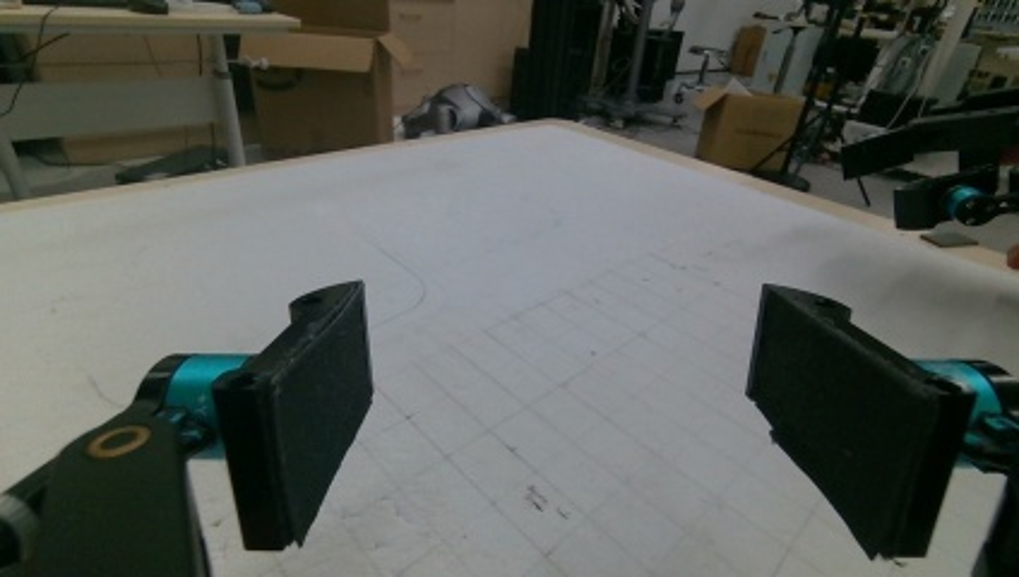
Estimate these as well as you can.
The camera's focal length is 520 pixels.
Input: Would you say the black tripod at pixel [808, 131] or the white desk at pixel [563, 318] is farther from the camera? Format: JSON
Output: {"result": "black tripod"}
